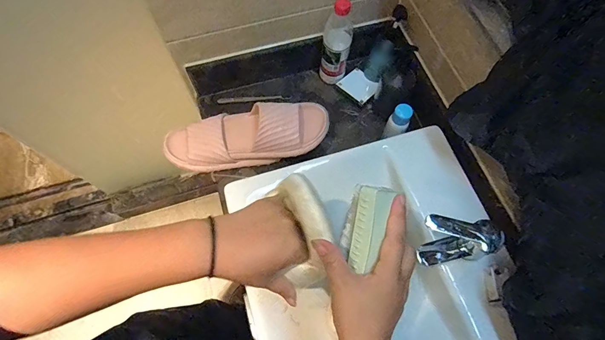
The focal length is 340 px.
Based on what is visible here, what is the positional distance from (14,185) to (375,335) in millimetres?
1501

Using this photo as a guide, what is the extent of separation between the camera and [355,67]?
0.828m

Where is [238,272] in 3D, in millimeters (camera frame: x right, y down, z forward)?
(-63, 101, 333)

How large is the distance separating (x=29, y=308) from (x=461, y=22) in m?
0.696

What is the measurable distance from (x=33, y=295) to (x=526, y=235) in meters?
0.552

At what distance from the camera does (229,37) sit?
0.710m

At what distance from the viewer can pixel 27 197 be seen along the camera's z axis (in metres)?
1.282

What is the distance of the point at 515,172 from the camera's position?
477mm

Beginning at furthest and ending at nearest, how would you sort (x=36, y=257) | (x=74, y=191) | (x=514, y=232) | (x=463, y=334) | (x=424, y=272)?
(x=74, y=191) → (x=424, y=272) → (x=463, y=334) → (x=514, y=232) → (x=36, y=257)

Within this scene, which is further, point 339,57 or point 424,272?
point 339,57

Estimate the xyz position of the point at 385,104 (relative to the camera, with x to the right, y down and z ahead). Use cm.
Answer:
(18.4, -14.6, 74.9)

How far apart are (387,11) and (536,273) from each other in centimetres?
58.3

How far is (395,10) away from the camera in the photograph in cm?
73.3

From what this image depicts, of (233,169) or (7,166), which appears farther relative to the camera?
(7,166)

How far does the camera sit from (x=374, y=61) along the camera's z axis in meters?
0.789

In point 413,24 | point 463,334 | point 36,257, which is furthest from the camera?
point 413,24

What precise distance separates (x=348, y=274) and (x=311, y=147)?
38.9 cm

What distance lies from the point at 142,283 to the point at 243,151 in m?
0.413

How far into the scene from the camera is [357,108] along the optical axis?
790mm

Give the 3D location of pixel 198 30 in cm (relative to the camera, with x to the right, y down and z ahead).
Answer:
(-20.6, -27.6, 67.1)

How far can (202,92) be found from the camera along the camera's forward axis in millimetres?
791

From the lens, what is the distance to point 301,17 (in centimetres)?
72.1

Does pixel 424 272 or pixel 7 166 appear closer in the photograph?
pixel 424 272
